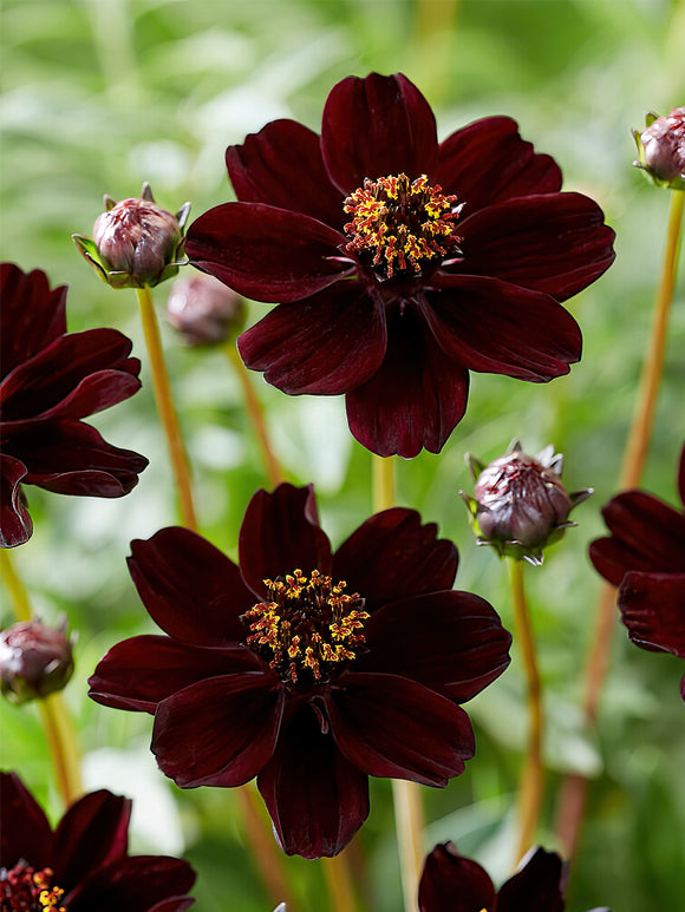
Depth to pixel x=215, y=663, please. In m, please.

0.19

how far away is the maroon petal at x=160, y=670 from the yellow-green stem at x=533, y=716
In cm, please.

5

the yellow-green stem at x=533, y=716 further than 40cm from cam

No.

